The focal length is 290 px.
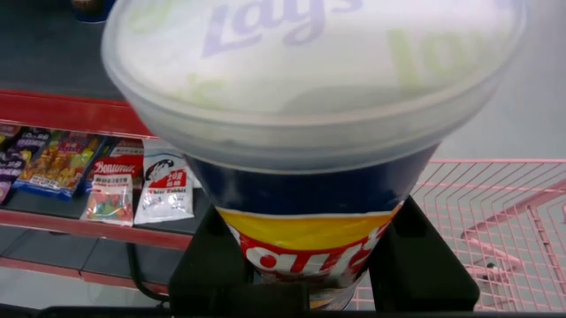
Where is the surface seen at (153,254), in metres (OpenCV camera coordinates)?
(-0.458, 0.341, 1.040)

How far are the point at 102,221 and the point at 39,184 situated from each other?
7.56 inches

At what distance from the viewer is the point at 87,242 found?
42.24 inches

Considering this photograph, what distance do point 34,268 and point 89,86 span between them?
111.6 centimetres

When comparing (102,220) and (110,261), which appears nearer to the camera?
(102,220)

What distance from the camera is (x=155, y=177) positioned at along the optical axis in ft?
2.266

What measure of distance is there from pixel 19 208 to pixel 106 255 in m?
0.415

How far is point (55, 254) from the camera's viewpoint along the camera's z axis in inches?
41.60

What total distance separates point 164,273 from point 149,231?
1.374 ft

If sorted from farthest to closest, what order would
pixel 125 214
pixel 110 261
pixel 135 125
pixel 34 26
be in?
pixel 110 261
pixel 125 214
pixel 34 26
pixel 135 125

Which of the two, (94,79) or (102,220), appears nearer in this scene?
(94,79)

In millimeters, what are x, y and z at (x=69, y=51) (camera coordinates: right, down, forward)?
(-262, -136, 358)

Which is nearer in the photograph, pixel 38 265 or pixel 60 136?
pixel 60 136

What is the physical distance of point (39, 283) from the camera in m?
1.074

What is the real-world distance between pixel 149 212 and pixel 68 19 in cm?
41.6

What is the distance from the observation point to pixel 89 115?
0.308m

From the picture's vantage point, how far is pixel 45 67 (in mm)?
338

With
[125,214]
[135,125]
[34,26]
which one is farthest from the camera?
[125,214]

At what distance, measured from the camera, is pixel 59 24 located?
404mm

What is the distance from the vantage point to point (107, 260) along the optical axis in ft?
3.406

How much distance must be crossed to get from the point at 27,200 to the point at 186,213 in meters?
0.403

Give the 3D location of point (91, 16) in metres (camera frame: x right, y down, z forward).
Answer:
(-0.254, -0.194, 0.387)

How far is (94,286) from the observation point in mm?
1060
